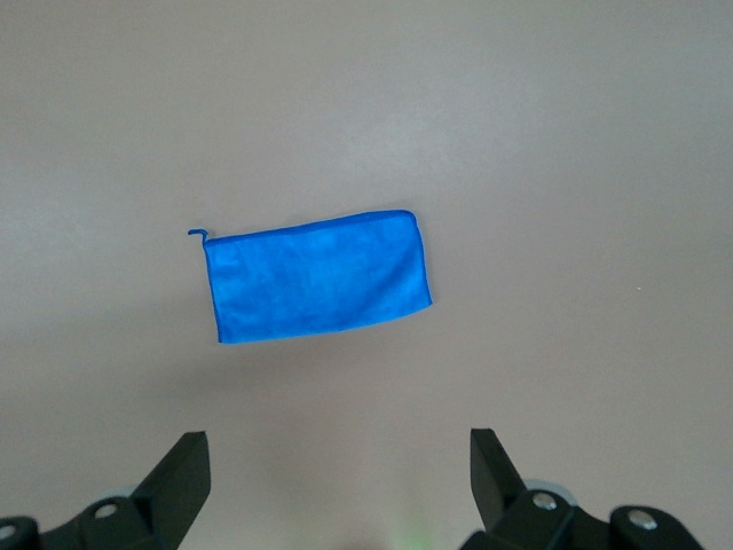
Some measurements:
Is the point at (346,135) at less than 1300 mm from the camera?
=> yep
What is the distance between the camera and the towel at (318,276)? Answer in a sentence.
=> The range from the camera to the towel at (318,276) is 595 mm.
Checking: how far is the point at (221,416) from my camera right now? Answer in a sentence.
=> The point at (221,416) lies at roughly 625 mm from the camera.
Farther one, the point at (56,482) or the point at (119,23)? Answer in a sentence.
=> Of the point at (56,482) and the point at (119,23), the more distant from the viewpoint is the point at (56,482).
